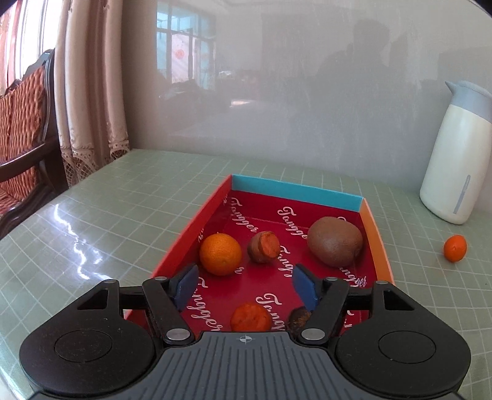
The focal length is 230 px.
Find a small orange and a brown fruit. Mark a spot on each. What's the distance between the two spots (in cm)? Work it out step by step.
Small orange: at (221, 254), depth ≈ 19.4 cm
Brown fruit: at (335, 241), depth ≈ 20.8 cm
Difference across the image ≈ 10.8 cm
Depth difference = 20.8 − 19.4 = 1.4 cm
Total distance = √(difference across the image² + depth difference²) = √(10.8² + 1.4²) = 10.9 cm
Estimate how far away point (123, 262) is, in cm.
21.8
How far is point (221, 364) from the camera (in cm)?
4.9
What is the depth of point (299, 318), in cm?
15.1
